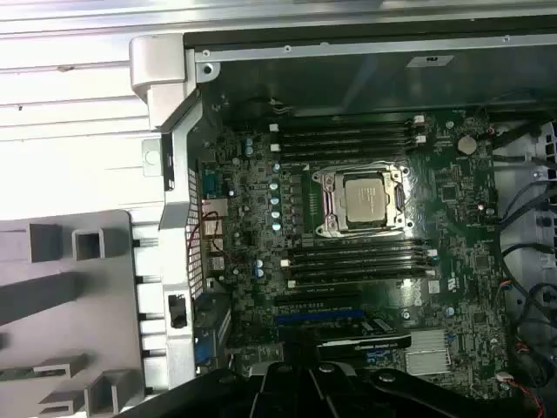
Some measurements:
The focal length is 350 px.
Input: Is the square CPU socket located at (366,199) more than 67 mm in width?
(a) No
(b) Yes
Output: a
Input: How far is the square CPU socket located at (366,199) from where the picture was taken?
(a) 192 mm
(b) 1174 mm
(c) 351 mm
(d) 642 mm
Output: c
